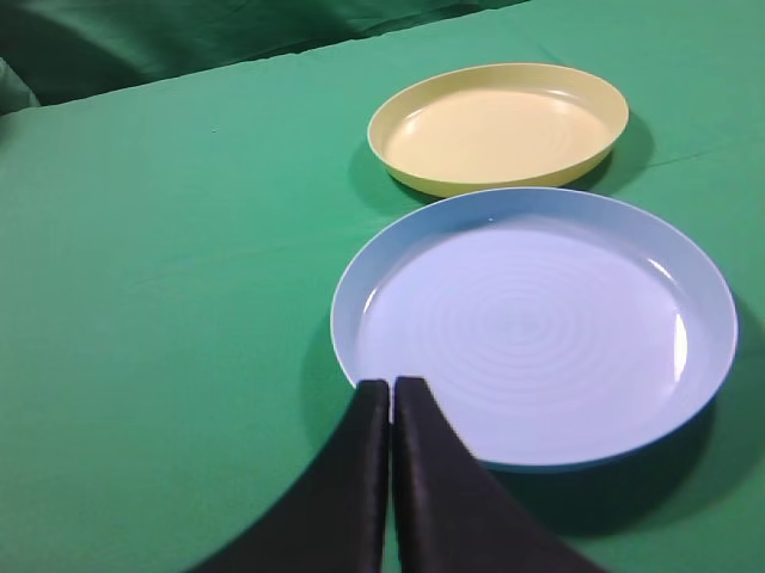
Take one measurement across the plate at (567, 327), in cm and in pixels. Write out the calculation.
Actual size ≈ 19.0 cm
Edges: (384, 229), (695, 412)
Size in pixels = √((695 - 384)² + (412 - 229)²) = 361 px
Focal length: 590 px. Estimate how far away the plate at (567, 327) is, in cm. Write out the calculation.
Depth = focal length · actual size / size in pixels = 590 · 19.0 / 361 = 31.1 cm
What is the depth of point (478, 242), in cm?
36.8
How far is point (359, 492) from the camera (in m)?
0.077
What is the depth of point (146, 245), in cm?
43.4
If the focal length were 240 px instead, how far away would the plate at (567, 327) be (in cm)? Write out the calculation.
Depth = focal length · actual size / size in pixels = 240 · 19.0 / 361 = 12.6 cm
